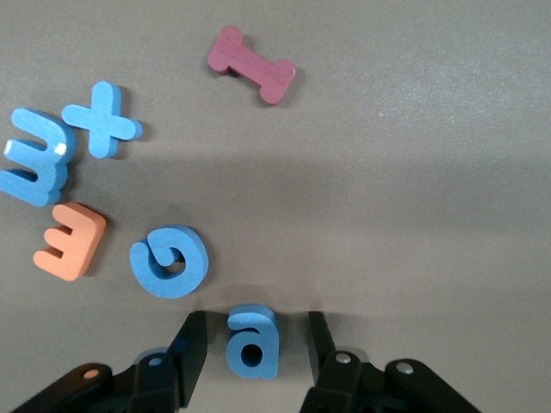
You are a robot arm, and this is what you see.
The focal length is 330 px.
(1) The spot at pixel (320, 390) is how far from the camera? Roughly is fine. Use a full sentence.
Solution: The spot at pixel (320, 390) has a depth from the camera of 4 inches.
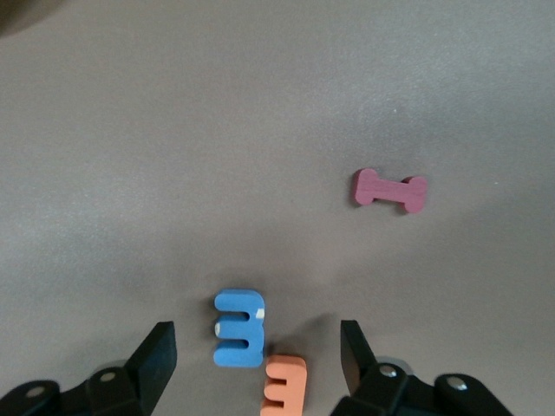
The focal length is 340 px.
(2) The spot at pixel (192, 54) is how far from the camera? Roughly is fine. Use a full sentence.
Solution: The spot at pixel (192, 54) has a depth from the camera of 6 inches.
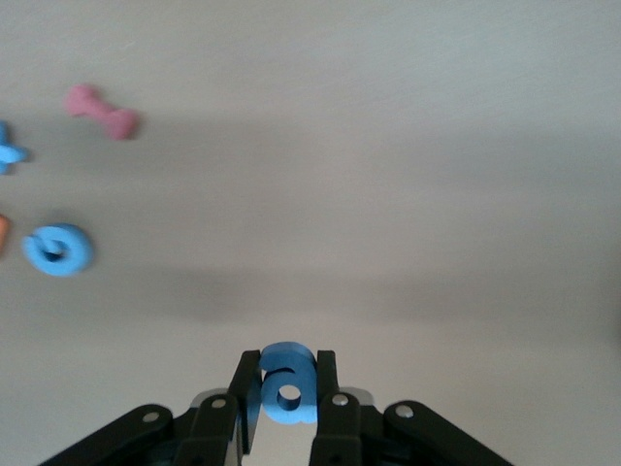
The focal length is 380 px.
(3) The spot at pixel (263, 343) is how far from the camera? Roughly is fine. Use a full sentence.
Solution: The spot at pixel (263, 343) has a depth from the camera of 10 inches.
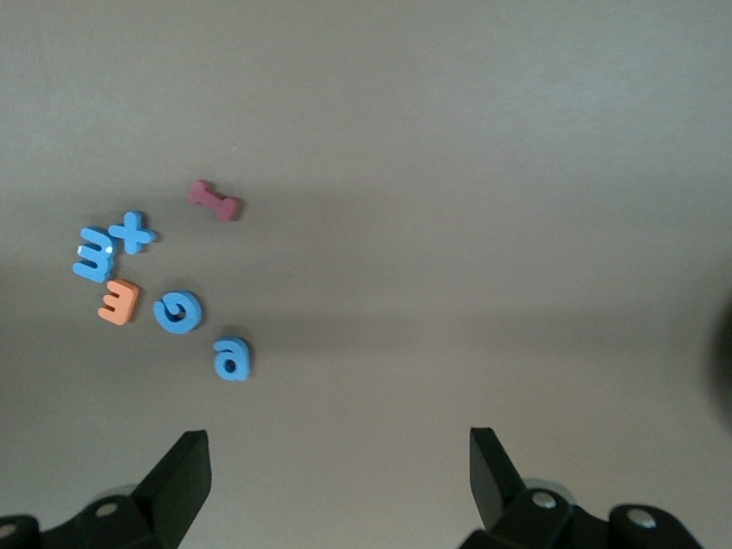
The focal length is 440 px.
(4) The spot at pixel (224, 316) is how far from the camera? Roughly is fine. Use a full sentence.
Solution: The spot at pixel (224, 316) has a depth from the camera of 13 inches.
